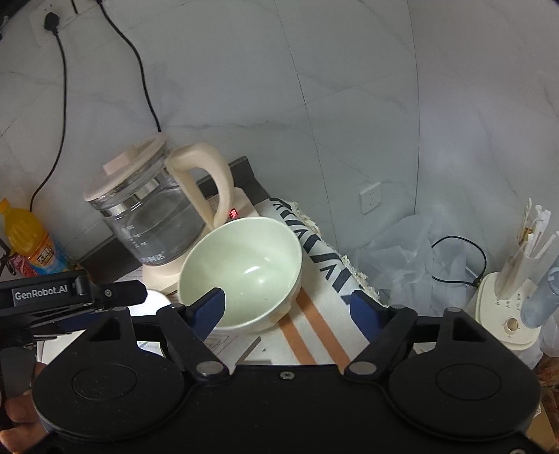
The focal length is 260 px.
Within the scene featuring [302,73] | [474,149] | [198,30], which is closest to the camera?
[198,30]

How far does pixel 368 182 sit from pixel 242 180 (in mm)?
400

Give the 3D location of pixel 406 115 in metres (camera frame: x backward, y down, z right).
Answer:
(-0.654, -0.337, 0.353)

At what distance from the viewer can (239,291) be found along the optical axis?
1.118 ft

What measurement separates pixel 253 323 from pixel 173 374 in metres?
0.19

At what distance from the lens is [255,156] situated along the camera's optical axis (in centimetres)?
53.2

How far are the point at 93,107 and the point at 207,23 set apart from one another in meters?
0.24

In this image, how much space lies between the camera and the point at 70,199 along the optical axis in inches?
14.88

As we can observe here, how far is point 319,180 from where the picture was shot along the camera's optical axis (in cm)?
65.0

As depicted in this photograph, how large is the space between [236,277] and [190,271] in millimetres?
69

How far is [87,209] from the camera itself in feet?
1.35

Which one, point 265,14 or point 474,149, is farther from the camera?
point 474,149

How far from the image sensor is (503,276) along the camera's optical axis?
16.10 inches

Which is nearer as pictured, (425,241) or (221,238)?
(221,238)

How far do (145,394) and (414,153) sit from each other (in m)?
0.90

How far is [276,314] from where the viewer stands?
247mm

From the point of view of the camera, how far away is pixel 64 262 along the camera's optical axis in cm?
36.9

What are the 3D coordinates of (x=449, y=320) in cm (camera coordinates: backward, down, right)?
(-7.3, 3.1, 5.6)

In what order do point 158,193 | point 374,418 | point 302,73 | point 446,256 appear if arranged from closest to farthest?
1. point 374,418
2. point 158,193
3. point 302,73
4. point 446,256

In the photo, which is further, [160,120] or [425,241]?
[425,241]

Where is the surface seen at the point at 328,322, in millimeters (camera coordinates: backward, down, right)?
(-275, 103, 46)

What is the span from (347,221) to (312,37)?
1.770 ft

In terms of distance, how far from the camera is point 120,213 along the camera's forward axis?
28.0 centimetres
